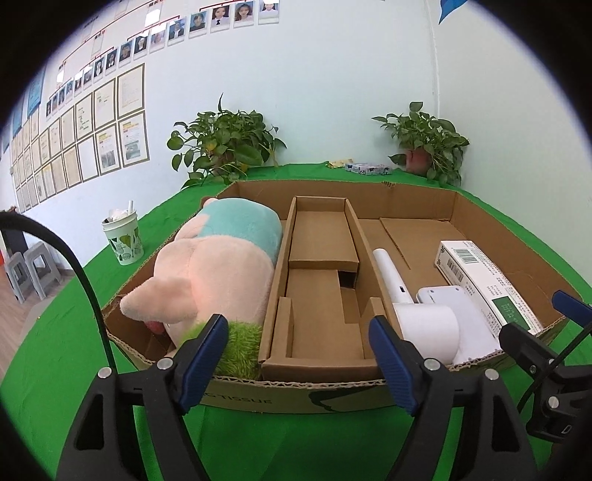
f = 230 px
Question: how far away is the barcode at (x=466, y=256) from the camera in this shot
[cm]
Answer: It's about 22.8 cm away.

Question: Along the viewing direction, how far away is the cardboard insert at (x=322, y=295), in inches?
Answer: Around 7.7 in.

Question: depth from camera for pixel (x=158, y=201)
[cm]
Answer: Depth: 119.4 cm.

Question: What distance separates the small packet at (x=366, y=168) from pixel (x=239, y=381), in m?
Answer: Best guess: 0.920 m.

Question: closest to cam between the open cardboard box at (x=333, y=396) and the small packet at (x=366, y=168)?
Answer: The open cardboard box sits closer.

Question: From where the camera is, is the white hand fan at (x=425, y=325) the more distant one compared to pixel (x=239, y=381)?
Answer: yes

